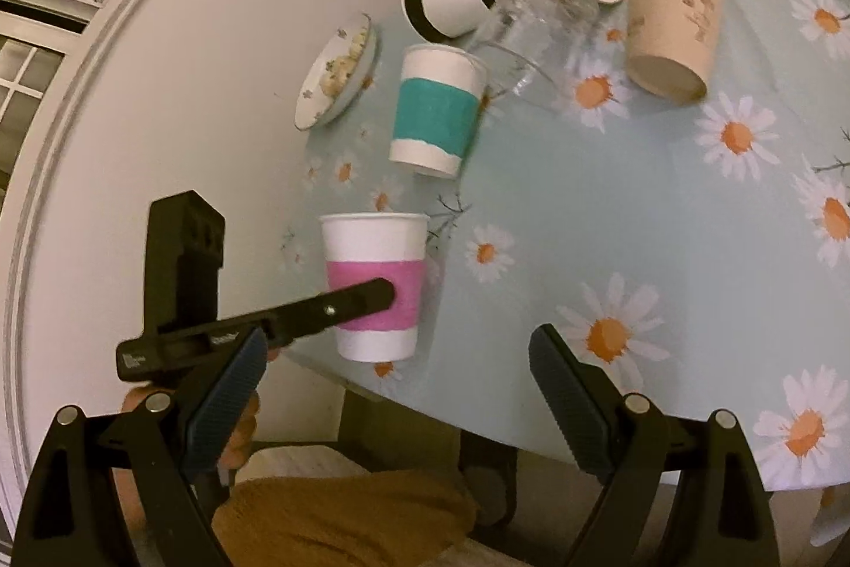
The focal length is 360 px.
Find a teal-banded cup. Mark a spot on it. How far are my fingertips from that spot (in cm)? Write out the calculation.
Where the fingertips would meet: at (397, 334), depth ~ 12.9 cm
Teal-banded cup: at (442, 88), depth ~ 24.0 cm
Forward = object depth - fingertip depth = 24.0 - 12.9 = 11.1 cm
Right of the fingertips ~ 3.4 cm
Down from the fingertips ~ -14.1 cm
Distance = sqrt(forward**2 + right**2 + down**2) = sqrt(11.1**2 + 3.4**2 + (-14.1)**2) = 18.3 cm
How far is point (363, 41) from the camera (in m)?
0.447
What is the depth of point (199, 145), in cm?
69.1
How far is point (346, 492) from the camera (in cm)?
36.8
